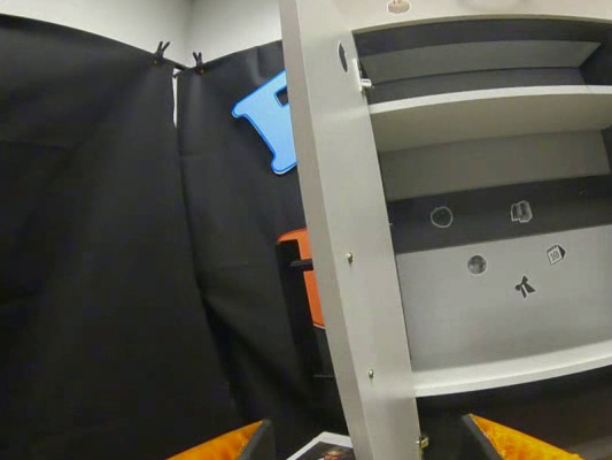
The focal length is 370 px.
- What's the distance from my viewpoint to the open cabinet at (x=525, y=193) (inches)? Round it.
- 23 in
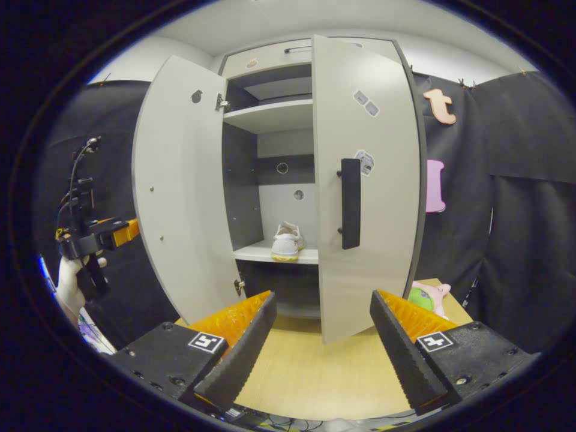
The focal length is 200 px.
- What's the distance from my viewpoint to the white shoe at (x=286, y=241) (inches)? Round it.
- 18 in
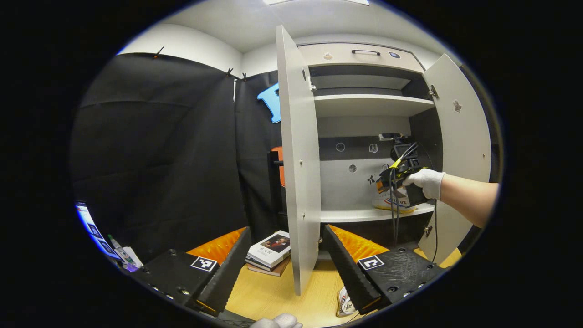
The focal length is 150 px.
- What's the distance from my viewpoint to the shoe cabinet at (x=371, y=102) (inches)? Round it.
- 15 in
